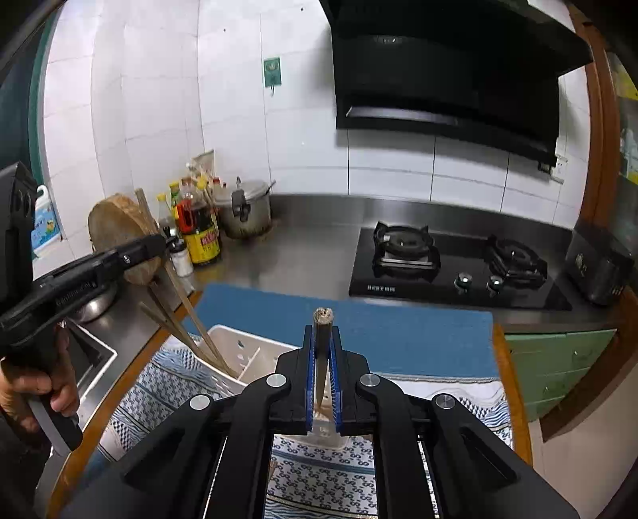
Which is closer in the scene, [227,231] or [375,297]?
[375,297]

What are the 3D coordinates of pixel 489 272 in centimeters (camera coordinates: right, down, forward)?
(54.6, 0.2, 64.8)

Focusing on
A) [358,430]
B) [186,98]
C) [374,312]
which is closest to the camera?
[358,430]

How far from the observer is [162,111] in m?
0.647

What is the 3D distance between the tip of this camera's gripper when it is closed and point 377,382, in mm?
57

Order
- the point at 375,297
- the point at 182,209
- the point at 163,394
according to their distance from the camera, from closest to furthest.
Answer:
the point at 163,394, the point at 375,297, the point at 182,209

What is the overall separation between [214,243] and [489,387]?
2.726 feet

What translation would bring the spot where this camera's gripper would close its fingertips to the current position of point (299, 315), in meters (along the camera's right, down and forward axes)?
(-0.040, 0.054, 0.376)

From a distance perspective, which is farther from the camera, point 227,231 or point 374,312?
point 227,231

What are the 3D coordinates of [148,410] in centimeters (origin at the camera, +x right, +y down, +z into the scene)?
(-30.0, 24.4, 30.5)

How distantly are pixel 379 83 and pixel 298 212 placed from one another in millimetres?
613

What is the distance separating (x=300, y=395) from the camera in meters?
0.074

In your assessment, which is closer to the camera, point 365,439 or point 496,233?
point 365,439

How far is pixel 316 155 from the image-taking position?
884 mm

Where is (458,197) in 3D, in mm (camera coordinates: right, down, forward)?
(555, -296, 828)

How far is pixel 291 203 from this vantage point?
3.259ft

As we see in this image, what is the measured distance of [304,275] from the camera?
68.7 centimetres

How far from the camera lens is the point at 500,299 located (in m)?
0.543

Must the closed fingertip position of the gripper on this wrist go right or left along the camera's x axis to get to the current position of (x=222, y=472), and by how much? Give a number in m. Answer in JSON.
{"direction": "left", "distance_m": 0.024}

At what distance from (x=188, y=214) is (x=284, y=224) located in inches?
16.63

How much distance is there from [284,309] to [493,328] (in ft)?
1.564

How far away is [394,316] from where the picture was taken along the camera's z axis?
47.2 cm

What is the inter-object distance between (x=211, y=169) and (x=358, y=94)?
709mm

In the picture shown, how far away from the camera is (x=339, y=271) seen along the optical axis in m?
0.697

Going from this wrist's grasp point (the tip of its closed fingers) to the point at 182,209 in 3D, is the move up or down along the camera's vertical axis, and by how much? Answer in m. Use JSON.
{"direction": "up", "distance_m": 0.230}

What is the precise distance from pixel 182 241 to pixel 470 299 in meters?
0.852

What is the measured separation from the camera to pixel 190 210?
0.672m
